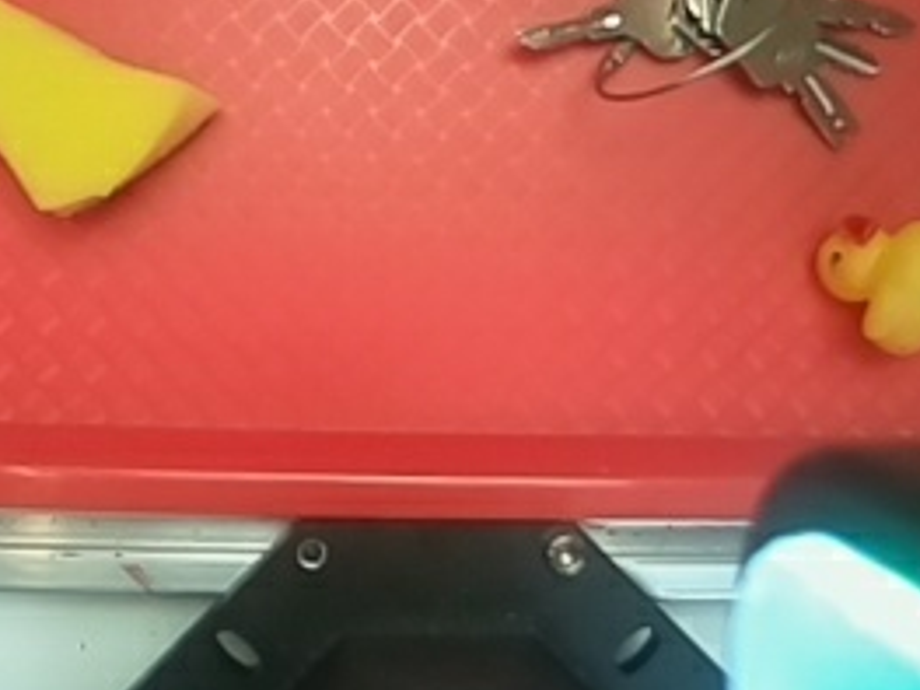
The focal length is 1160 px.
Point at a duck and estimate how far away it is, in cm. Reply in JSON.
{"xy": [900, 267], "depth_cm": 26.6}
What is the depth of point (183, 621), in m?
0.284
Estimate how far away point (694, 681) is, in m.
0.261
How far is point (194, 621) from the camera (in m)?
0.267
